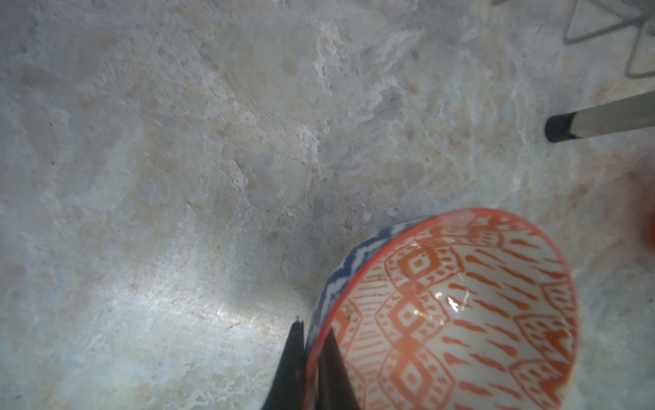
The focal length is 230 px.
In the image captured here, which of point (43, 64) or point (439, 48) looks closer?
point (43, 64)

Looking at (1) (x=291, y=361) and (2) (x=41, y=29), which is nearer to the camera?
(1) (x=291, y=361)

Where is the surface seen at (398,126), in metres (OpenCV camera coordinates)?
(0.050, -0.043, 0.135)

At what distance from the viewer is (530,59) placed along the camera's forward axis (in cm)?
14.6

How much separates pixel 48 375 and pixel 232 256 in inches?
4.09

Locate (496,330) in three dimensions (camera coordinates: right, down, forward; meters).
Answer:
(0.092, 0.058, 0.114)

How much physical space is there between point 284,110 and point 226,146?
0.036m

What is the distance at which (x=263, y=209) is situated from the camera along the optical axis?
4.95 inches

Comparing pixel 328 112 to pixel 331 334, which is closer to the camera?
pixel 331 334

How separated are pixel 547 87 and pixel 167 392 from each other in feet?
0.942

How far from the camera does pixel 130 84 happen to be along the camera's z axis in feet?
0.361

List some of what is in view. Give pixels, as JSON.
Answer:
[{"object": "two-tone bowl", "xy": [461, 311]}]

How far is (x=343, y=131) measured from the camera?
130 mm

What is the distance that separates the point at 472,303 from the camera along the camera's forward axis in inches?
4.68

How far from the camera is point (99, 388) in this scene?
0.390 ft

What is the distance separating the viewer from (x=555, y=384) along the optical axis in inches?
3.98

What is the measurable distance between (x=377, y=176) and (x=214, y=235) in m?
0.096

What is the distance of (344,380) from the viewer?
64 millimetres
